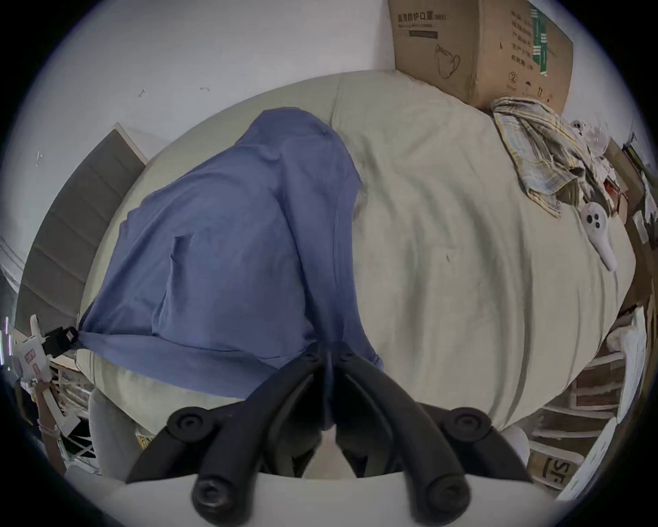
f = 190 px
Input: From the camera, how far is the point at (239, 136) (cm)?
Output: Around 38 cm.
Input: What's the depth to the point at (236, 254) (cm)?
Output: Around 19 cm.
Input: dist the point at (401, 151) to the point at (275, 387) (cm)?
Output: Around 30 cm.
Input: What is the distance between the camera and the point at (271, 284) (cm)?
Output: Around 17 cm.
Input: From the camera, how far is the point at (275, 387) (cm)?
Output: Around 7 cm.
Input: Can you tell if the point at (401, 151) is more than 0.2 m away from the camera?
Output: Yes.
